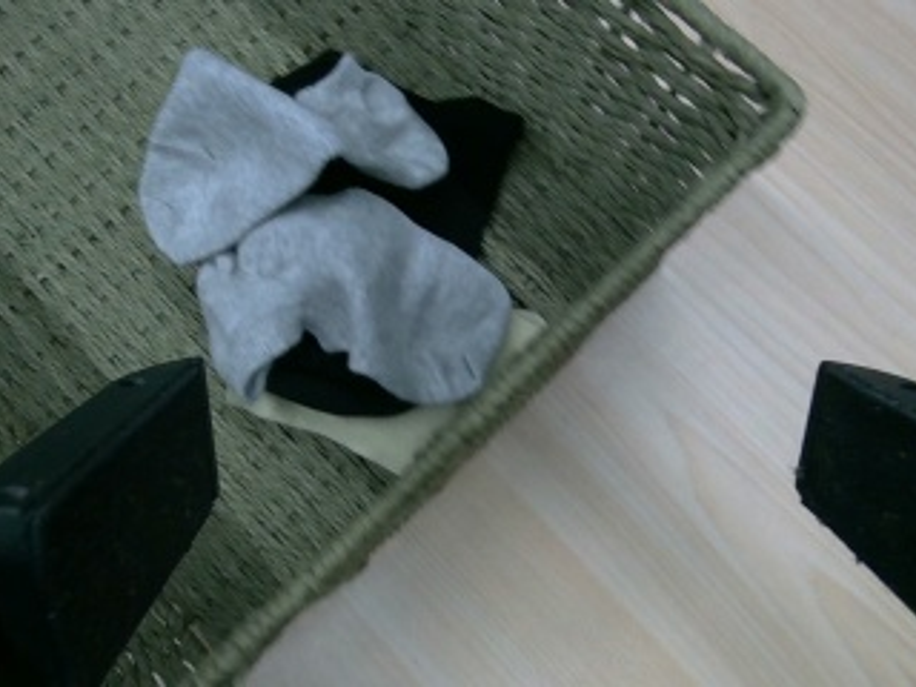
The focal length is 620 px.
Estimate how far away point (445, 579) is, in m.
0.256
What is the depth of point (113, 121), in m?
0.295
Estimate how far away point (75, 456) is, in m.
0.063
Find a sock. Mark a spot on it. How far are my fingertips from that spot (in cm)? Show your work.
Where the fingertips would meet: pixel (500, 379), depth ≈ 11.2 cm
Sock: pixel (336, 273), depth ≈ 20.7 cm
Forward = object depth − fingertip depth = 20.7 − 11.2 = 9.5 cm
Right of the fingertips ≈ -4.7 cm
Down from the fingertips ≈ -3.0 cm
Straight-line distance = √(forward² + right² + down²) = √(9.5² + (-4.7)² + (-3.0)²) = 11.0 cm
